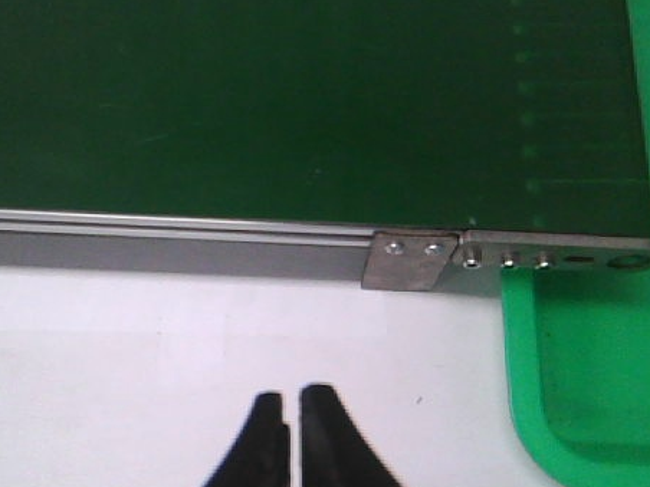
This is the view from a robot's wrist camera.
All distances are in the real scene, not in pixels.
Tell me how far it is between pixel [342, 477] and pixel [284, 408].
21 mm.

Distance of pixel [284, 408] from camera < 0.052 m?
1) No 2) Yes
1

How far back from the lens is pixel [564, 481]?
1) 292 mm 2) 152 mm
1

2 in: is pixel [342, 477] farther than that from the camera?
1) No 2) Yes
2

